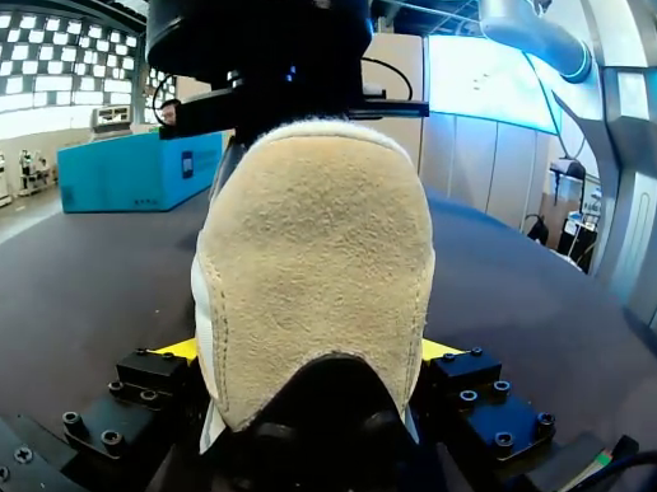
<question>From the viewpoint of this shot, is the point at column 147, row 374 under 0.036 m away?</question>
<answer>No.</answer>
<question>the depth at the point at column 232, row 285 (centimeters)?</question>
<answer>6.0 cm.</answer>
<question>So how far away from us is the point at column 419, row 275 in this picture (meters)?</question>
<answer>0.066 m.</answer>
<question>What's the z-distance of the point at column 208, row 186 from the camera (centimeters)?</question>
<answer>60.5 cm.</answer>
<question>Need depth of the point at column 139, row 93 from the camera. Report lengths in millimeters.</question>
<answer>4240 mm.</answer>
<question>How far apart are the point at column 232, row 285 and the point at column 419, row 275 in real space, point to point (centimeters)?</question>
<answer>4.6 cm.</answer>
